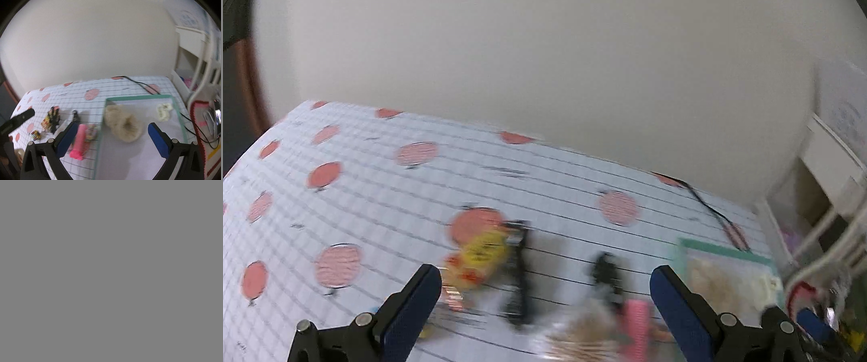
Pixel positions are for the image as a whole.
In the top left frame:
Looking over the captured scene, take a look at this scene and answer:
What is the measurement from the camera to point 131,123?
0.213 metres

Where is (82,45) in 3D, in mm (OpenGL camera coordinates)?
(-156, 280, -374)

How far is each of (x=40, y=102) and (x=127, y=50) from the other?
0.583m

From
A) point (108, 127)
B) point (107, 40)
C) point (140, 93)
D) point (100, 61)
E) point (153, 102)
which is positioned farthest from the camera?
point (100, 61)

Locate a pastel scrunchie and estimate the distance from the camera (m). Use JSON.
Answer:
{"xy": [91, 132], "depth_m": 0.206}

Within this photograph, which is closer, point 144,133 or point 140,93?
point 144,133

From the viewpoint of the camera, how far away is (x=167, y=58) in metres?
0.372

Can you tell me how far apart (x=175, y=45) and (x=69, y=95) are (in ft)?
2.061

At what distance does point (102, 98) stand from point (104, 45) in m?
0.275

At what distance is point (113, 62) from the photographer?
1.449 ft

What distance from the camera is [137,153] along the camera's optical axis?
17.0 centimetres

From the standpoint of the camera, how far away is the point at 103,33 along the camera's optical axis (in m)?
0.329

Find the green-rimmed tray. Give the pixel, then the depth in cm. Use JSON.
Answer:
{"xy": [138, 97], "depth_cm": 26.9}

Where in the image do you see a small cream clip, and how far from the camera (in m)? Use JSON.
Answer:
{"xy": [163, 112], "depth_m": 0.200}

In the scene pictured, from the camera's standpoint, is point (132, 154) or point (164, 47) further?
point (164, 47)

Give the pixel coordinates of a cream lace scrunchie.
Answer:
[124,128]

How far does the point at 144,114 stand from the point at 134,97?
0.064m

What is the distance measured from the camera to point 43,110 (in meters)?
0.332

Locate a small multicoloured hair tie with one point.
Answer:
(36,135)

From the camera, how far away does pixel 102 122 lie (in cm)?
22.3

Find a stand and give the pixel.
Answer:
[215, 119]

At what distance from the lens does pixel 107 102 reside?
28.2 cm

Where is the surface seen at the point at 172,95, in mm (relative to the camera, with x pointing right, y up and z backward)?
(246, 8, -281)
